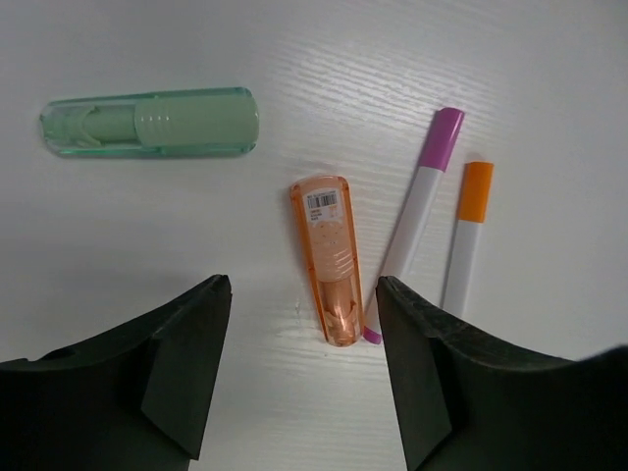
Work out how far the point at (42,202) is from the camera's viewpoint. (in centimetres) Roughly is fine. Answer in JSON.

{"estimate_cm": 16}

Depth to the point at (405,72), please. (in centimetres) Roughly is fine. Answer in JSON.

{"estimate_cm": 18}

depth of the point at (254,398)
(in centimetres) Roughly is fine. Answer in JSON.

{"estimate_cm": 20}

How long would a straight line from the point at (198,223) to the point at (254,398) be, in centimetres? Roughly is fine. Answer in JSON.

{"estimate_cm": 9}

